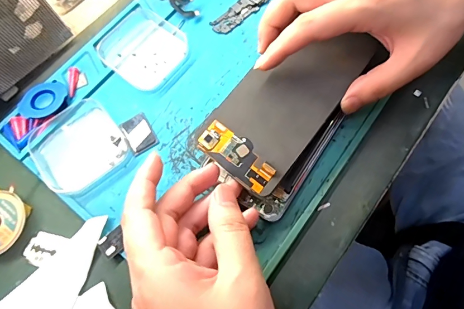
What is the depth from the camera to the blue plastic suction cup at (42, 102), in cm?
28.9
